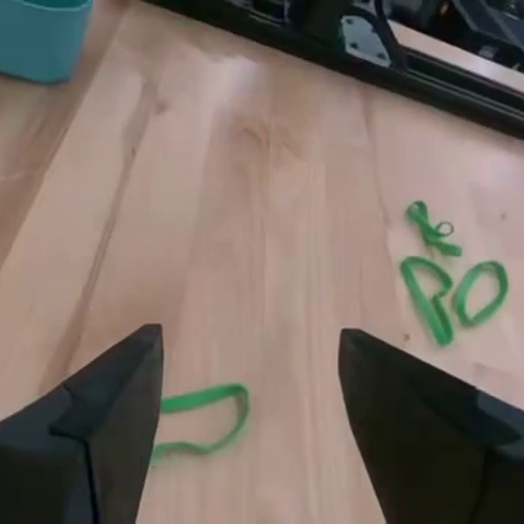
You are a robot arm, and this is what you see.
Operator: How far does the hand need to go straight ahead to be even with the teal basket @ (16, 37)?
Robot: about 224 mm
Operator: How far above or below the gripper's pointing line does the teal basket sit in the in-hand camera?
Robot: 86 mm up
